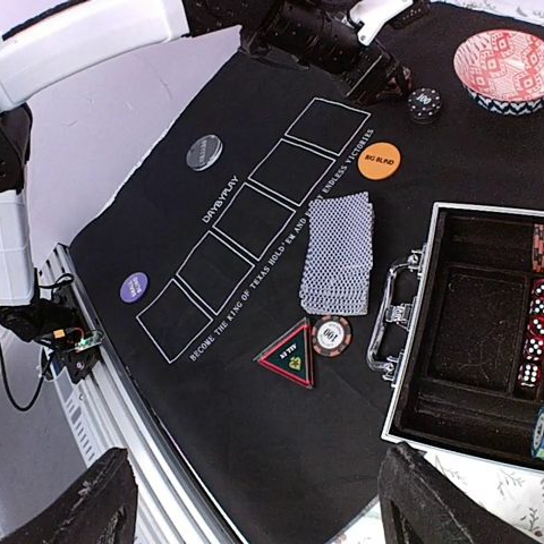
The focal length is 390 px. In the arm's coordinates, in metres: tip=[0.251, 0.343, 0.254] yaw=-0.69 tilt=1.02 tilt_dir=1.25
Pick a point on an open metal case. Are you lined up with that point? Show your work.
Open metal case: at (477, 329)
Spot straight below the gripper: (407, 448)
Gap right in the image ≈ 0.074 m
Gap up in the image ≈ 0.087 m
Image right, in the arm's axes = (cos(yaw), sin(yaw)) = (cos(-0.69), sin(-0.69)) = (0.771, -0.637)
Image up, in the arm's axes = (-sin(yaw), cos(yaw)) = (0.637, 0.771)
Move = gap right * image right + gap up * image up = 0.074 * (0.771, -0.637) + 0.087 * (0.637, 0.771) = (0.112, 0.020) m
Target = tip + move = (0.251, 0.343) + (0.112, 0.020) = (0.363, 0.363) m
Length of the move = sqrt(0.112^2 + 0.020^2) = 0.114 m
Lined up (within 0.02 m)? 0.114 >= 0.02, so no
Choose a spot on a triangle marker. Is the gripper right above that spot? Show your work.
Triangle marker: at (287, 354)
Spot straight below the gripper: (407, 448)
Gap right in the image ≈ -0.104 m
Gap up in the image ≈ 0.101 m
Image right, in the arm's axes = (cos(yaw), sin(yaw)) = (cos(-0.69), sin(-0.69)) = (0.771, -0.637)
Image up, in the arm's axes = (-sin(yaw), cos(yaw)) = (0.637, 0.771)
Move = gap right * image right + gap up * image up = -0.104 * (0.771, -0.637) + 0.101 * (0.637, 0.771) = (-0.016, 0.144) m
Target = tip + move = (0.251, 0.343) + (-0.016, 0.144) = (0.235, 0.487) m
Length of the move = sqrt((-0.016)^2 + 0.144^2) = 0.145 m
Lined up (within 0.02 m)? 0.145 >= 0.02, so no
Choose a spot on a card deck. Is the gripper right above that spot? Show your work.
Card deck: at (339, 252)
Spot straight below the gripper: (407, 448)
Gap right in the image ≈ -0.033 m
Gap up in the image ≈ 0.179 m
Image right, in the arm's axes = (cos(yaw), sin(yaw)) = (cos(-0.69), sin(-0.69)) = (0.771, -0.637)
Image up, in the arm's axes = (-sin(yaw), cos(yaw)) = (0.637, 0.771)
Move = gap right * image right + gap up * image up = -0.033 * (0.771, -0.637) + 0.179 * (0.637, 0.771) = (0.089, 0.159) m
Target = tip + move = (0.251, 0.343) + (0.089, 0.159) = (0.340, 0.502) m
Length of the move = sqrt(0.089^2 + 0.159^2) = 0.182 m
Lined up (within 0.02 m)? 0.182 >= 0.02, so no
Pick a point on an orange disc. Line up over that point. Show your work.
Orange disc: at (379, 160)
Spot straight below the gripper: (407, 448)
Gap right in the image ≈ 0.023 m, ignoring height (the point only appears left of the landing spot because of the viewpoint)
Gap up in the image ≈ 0.289 m
Image right, in the arm's axes = (cos(yaw), sin(yaw)) = (cos(-0.69), sin(-0.69)) = (0.771, -0.637)
Image up, in the arm's axes = (-sin(yaw), cos(yaw)) = (0.637, 0.771)
Move = gap right * image right + gap up * image up = 0.023 * (0.771, -0.637) + 0.289 * (0.637, 0.771) = (0.202, 0.208) m
Target = tip + move = (0.251, 0.343) + (0.202, 0.208) = (0.453, 0.551) m
Length of the move = sqrt(0.202^2 + 0.208^2) = 0.290 m
Lined up already (within 0.02 m)? 0.290 >= 0.02, so no
